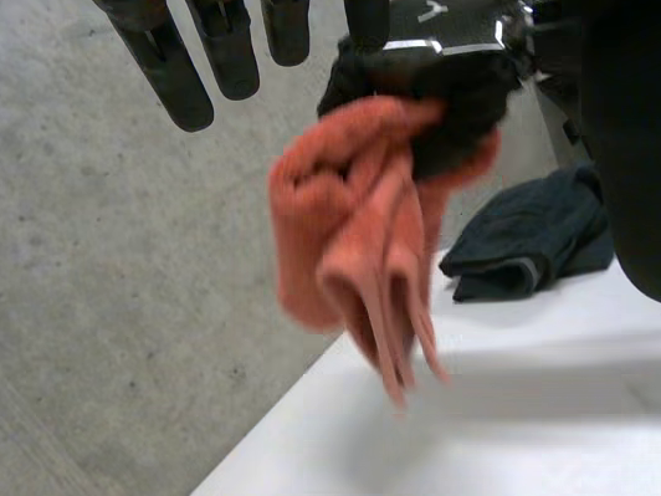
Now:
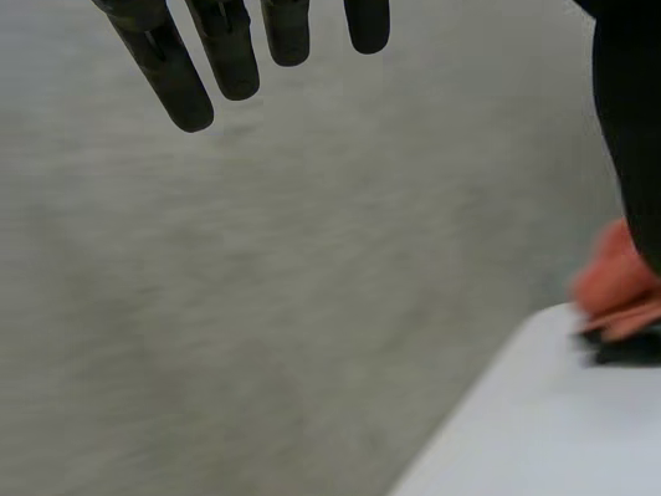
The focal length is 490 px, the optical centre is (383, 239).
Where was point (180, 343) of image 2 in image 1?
[15, 262]
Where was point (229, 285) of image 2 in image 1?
[82, 202]
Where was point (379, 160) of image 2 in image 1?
[269, 89]
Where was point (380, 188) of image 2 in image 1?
[268, 117]
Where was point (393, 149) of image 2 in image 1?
[285, 79]
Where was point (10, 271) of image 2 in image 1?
out of view
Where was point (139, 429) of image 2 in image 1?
out of view
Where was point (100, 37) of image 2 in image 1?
out of view
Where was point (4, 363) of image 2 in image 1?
out of view
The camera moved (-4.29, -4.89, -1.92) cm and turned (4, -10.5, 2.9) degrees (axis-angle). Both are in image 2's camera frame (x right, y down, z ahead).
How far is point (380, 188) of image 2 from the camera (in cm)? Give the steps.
Match in image 1: (268, 117)
Lens distortion: small
Without the rotation = (268, 117) rotated by (-4, 10.5, -2.9) degrees = (356, 159)
Disparity in y = 159 - 188 = -29 px
Pixels from centre = 159 - 239 = -80 px
Depth = (focal length * move down - pixels from centre * move ahead) / disparity = (490 * (-4.89) - (-80) * (-1.92)) / (-29) = (-2396.1 - 153.6) / (-29) = -2549.7 / (-29) = 87.9 cm
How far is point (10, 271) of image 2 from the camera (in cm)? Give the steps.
Match in image 1: out of view, so can't triangulate
Estimated depth: about 53.4 cm
